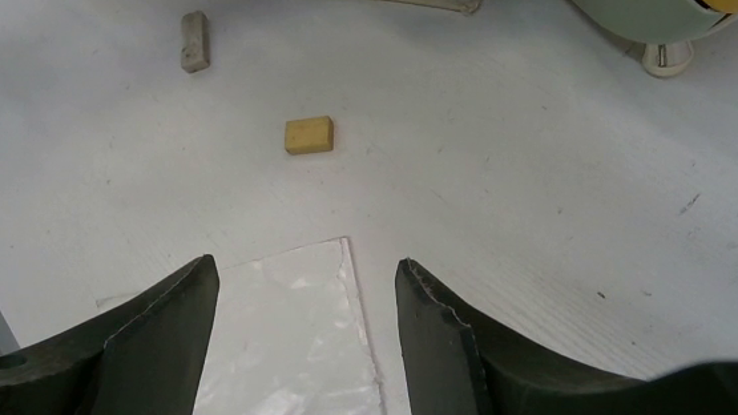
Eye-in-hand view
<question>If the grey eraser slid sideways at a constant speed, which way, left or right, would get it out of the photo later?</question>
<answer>Right.</answer>
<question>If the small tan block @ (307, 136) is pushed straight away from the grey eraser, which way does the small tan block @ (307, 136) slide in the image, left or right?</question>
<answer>Right.</answer>
